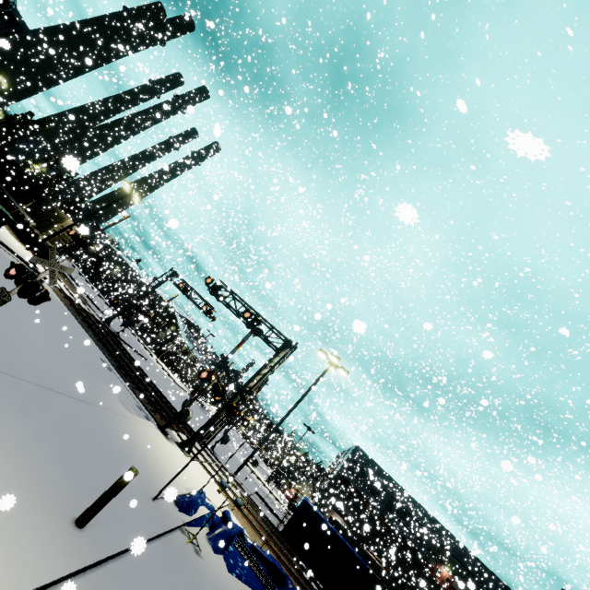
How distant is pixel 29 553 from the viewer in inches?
164

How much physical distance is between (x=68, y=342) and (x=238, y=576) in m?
13.1

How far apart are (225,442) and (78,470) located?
67.7ft

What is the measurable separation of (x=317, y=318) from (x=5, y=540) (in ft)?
19.1

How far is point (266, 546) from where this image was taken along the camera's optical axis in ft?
50.9

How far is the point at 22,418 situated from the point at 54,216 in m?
28.5

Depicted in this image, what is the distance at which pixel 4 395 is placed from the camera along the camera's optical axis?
6.51 meters

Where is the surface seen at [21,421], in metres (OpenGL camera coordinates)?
(-5.86, -2.72, -6.32)

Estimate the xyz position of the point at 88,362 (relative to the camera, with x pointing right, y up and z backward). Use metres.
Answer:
(-10.73, -3.53, -15.36)

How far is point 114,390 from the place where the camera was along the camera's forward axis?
5.55 metres

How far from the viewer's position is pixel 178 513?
9.44m

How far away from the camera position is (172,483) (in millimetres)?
11117

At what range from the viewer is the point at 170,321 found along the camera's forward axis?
5953 centimetres

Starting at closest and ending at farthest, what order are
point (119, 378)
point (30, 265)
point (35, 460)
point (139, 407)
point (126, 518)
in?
1. point (35, 460)
2. point (126, 518)
3. point (30, 265)
4. point (139, 407)
5. point (119, 378)

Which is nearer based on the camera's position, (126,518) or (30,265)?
(126,518)

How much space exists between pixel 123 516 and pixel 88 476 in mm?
1222

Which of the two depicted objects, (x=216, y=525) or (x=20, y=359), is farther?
(x=216, y=525)

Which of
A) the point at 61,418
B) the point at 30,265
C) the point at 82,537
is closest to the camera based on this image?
the point at 82,537

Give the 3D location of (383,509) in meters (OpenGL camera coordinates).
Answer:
(14.64, -35.65, -49.06)

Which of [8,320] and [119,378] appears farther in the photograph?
[119,378]

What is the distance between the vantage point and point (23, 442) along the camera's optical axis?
5.87m

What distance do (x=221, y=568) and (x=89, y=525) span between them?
19.7ft

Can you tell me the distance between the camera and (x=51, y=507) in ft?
17.0
